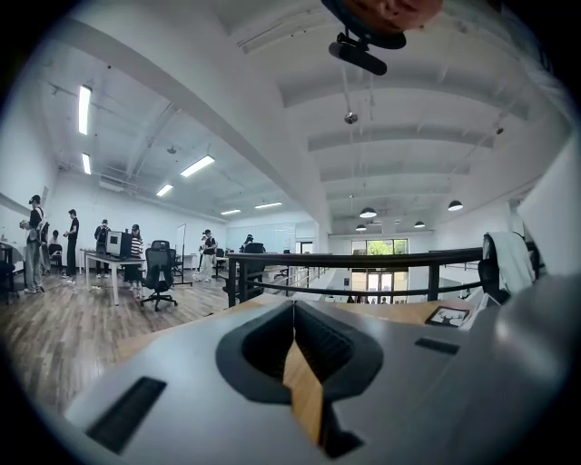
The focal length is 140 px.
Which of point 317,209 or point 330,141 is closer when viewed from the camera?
point 330,141

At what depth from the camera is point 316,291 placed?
35.33 inches

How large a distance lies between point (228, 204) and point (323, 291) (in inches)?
247.00

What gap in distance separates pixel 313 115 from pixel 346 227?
4.646 meters

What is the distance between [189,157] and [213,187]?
189.3 centimetres

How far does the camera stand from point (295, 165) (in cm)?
251.7

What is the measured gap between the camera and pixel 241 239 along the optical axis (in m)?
5.745

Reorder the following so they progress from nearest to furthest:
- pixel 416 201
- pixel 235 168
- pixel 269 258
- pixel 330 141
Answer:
pixel 269 258 < pixel 330 141 < pixel 235 168 < pixel 416 201

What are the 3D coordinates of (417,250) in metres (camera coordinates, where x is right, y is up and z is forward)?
(5.924, -0.805, 5.036)

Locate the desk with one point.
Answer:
(307,400)

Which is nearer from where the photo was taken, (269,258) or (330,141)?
(269,258)

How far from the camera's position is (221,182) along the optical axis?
4.621 meters

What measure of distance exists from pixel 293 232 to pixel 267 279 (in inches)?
129.52

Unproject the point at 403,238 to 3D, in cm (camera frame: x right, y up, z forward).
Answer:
(519.2, -24.6, 525.1)

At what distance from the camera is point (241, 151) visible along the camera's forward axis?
1.401 m

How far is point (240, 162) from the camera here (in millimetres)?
3711

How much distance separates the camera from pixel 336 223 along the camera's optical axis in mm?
5968

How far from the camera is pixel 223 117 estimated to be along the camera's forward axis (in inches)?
36.93
